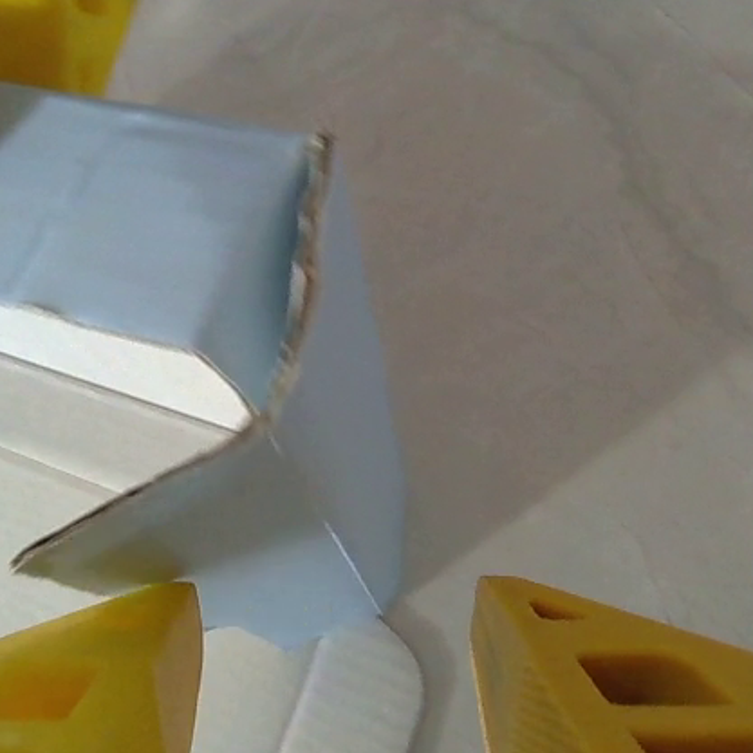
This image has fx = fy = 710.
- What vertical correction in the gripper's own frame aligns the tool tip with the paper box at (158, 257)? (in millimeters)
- up 48 mm
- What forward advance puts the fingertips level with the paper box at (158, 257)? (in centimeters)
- 0.6 cm
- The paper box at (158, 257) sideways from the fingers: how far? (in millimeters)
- left 19 mm
